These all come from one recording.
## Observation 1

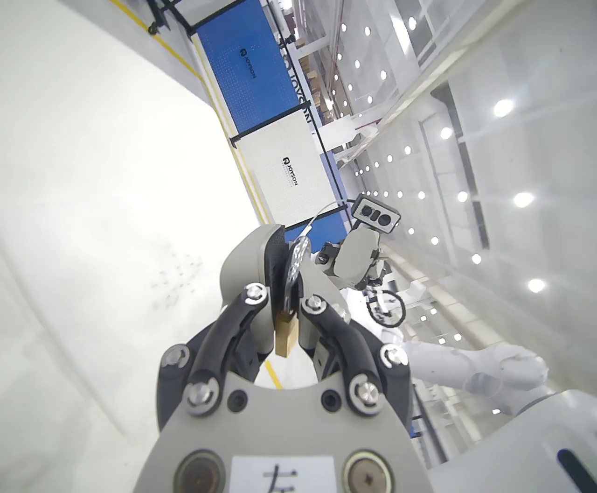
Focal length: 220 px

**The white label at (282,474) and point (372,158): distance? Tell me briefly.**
I'd say 778 centimetres.

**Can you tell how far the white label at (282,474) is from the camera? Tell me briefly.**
Roughly 5 centimetres from the viewpoint.

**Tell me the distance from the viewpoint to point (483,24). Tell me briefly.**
I'd estimate 269 centimetres.

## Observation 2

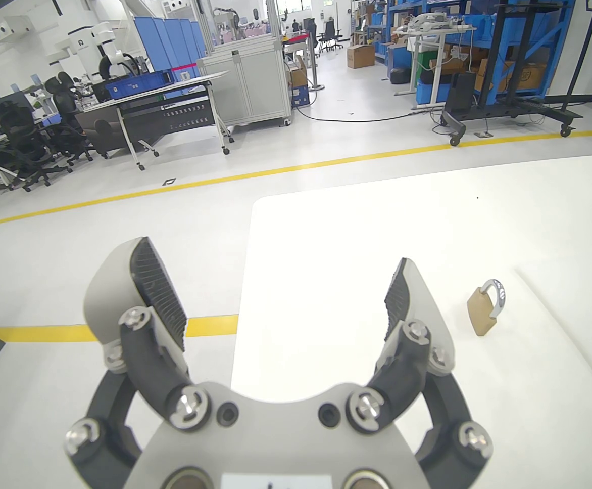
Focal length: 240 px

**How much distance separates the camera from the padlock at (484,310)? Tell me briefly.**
It's about 26 centimetres away.

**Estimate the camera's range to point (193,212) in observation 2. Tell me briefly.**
Roughly 187 centimetres from the viewpoint.

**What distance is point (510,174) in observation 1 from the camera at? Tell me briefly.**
Close to 348 centimetres.

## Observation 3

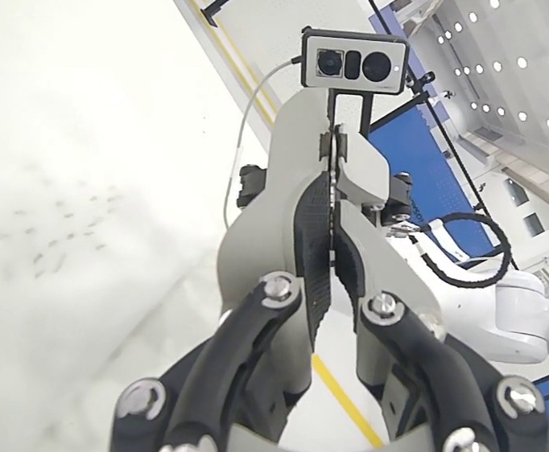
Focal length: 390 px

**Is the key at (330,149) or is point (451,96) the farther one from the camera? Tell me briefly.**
Point (451,96) is more distant.

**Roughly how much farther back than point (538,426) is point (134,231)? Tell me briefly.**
27 centimetres more distance.

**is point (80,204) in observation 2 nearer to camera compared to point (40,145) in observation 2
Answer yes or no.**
yes

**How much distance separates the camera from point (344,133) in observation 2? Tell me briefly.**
Close to 261 centimetres.

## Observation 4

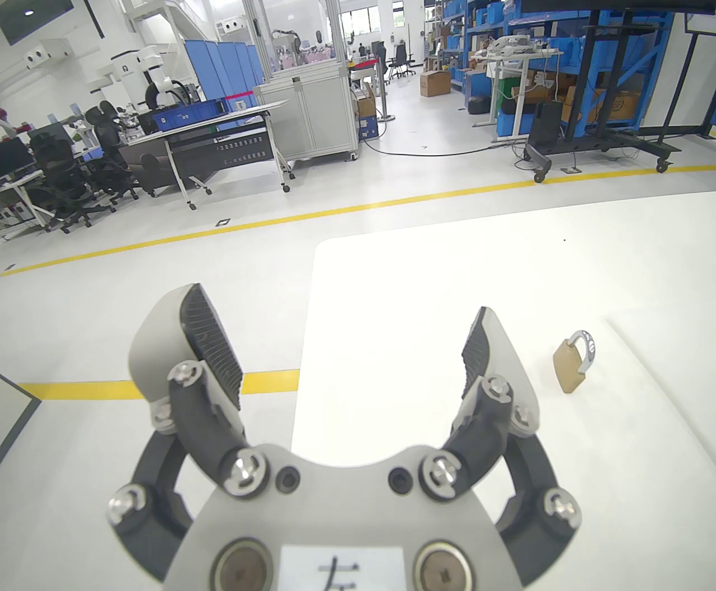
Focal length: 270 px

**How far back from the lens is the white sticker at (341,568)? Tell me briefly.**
About 5 centimetres from the camera.

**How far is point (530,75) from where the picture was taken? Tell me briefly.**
Its depth is about 254 centimetres.

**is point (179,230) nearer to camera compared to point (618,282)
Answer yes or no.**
no

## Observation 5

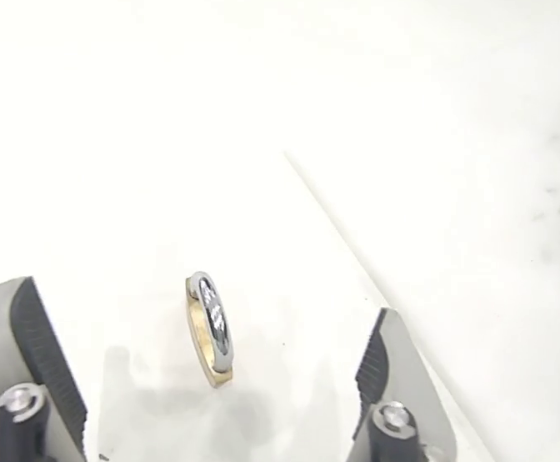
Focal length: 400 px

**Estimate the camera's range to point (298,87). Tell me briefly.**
Roughly 25 centimetres.

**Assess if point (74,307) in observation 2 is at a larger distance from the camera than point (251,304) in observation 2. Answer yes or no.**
yes

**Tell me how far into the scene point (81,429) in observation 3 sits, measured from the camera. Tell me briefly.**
23 centimetres from the camera.

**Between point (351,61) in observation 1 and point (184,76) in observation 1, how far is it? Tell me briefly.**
Roughly 526 centimetres.

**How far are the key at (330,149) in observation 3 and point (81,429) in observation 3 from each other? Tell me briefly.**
21 centimetres or so.

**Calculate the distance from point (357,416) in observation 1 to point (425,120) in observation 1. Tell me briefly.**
It's about 620 centimetres.

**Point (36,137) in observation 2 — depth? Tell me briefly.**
The camera is 285 centimetres from point (36,137) in observation 2.

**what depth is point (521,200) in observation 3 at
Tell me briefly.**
I'd estimate 601 centimetres.

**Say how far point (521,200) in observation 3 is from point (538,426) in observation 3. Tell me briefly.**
729 centimetres or so.

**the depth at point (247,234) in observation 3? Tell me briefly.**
Its depth is about 11 centimetres.

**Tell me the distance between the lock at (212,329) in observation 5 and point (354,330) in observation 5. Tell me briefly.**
Straight line: 9 centimetres.

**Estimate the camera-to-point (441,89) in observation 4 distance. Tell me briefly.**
483 centimetres or so.

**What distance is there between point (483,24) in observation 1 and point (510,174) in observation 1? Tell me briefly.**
roughly 228 centimetres

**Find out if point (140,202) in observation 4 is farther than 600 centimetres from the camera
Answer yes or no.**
no

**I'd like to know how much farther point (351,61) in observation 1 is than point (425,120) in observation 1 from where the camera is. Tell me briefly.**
Looks like 81 centimetres.

